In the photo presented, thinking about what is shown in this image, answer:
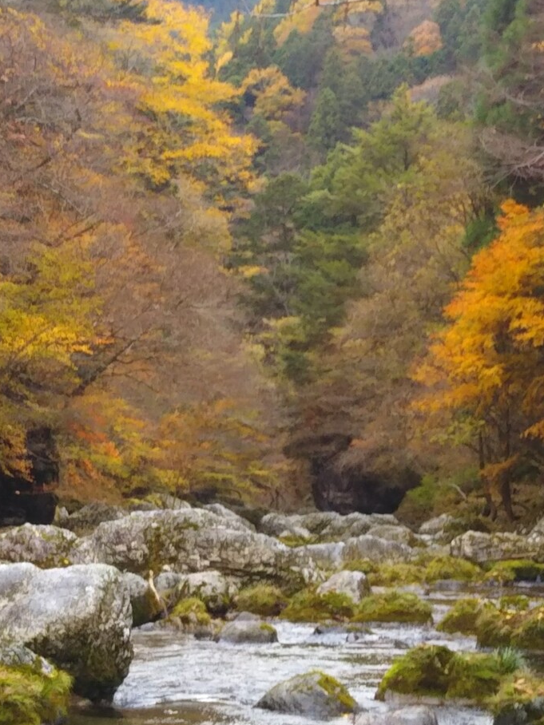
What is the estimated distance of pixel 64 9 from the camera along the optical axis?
3711 centimetres

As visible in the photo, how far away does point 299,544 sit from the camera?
27038 mm

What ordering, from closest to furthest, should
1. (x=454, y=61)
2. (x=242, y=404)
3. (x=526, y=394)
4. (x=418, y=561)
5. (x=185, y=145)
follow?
(x=418, y=561) → (x=526, y=394) → (x=242, y=404) → (x=185, y=145) → (x=454, y=61)

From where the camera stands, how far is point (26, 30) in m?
28.3

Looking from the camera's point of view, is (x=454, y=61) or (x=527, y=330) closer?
(x=527, y=330)

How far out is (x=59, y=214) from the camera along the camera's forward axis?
26.3m

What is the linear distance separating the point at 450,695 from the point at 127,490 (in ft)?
64.8

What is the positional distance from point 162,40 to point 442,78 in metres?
31.2

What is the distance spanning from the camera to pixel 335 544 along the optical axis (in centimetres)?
2287

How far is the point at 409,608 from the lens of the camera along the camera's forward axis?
14.6m

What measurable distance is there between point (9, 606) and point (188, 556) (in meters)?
7.96

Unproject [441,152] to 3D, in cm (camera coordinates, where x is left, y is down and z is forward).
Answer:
(-615, -762, 4050)

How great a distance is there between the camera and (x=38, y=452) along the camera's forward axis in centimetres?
2451

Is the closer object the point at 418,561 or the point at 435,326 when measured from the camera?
the point at 418,561

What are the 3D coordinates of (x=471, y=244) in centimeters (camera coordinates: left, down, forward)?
(-573, -338, 3196)

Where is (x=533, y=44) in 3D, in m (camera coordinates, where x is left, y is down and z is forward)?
(-6.60, -8.04, 28.23)

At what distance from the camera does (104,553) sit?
16.8 meters

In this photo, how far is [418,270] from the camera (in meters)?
36.6

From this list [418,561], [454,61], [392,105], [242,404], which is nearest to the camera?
[418,561]

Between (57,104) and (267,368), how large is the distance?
18270 millimetres

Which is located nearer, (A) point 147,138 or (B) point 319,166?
(A) point 147,138

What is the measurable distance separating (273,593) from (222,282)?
1810cm

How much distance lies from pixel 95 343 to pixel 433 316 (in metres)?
14.6
